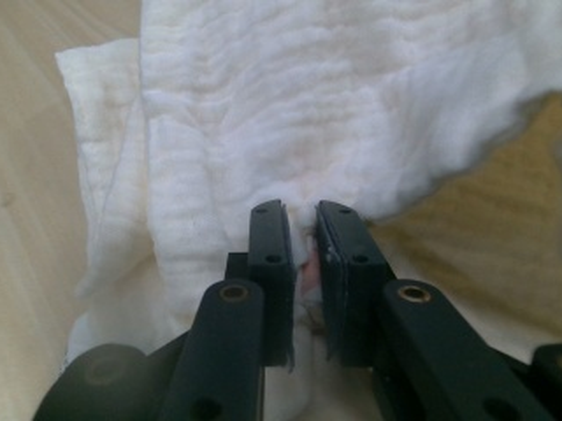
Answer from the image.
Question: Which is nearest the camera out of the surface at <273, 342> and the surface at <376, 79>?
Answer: surface at <273, 342>

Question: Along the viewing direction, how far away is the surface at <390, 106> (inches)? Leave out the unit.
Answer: 4.5

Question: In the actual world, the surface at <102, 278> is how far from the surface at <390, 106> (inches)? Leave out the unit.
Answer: 3.7

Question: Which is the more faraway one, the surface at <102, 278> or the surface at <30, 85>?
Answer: surface at <30, 85>

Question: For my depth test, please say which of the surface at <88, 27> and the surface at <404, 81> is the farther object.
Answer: surface at <88, 27>

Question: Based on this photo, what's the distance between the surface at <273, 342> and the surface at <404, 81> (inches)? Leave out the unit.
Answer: 3.3

